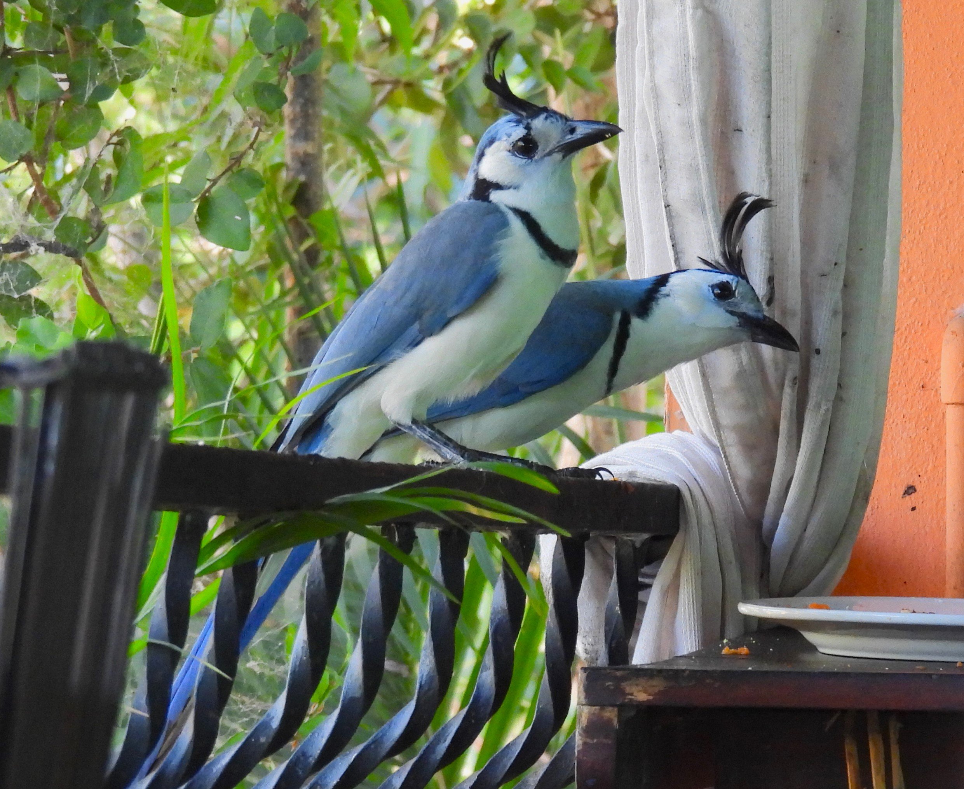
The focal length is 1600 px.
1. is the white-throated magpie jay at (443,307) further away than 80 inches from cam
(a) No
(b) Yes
a
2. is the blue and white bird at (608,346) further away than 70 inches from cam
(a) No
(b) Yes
a
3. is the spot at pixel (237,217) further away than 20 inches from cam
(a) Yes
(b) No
a
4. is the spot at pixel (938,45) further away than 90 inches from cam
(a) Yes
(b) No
b
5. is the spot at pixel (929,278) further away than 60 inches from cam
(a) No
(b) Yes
a
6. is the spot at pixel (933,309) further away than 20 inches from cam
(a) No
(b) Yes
b
